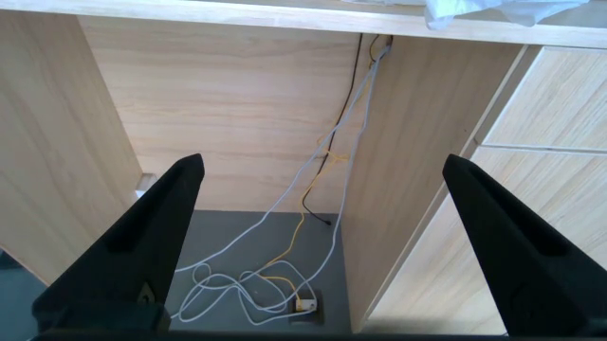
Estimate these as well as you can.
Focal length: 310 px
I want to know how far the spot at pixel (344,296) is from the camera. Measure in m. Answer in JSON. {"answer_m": 1.045}
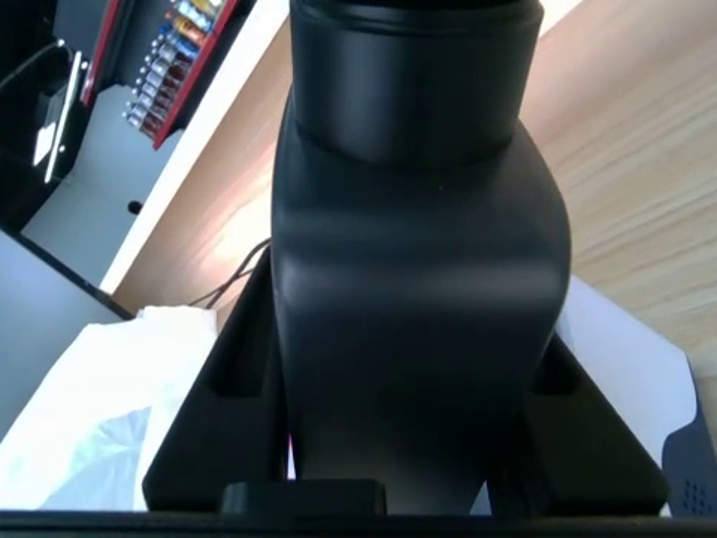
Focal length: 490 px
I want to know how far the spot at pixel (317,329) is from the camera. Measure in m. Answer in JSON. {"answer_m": 0.062}
